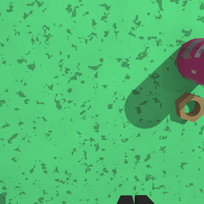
Prompt: Looking at the gripper, is the nut off to its left or its right?
Response: right

Prompt: How far must the jaws travel forward to reach the level of the nut?
Response: approx. 9.5 inches

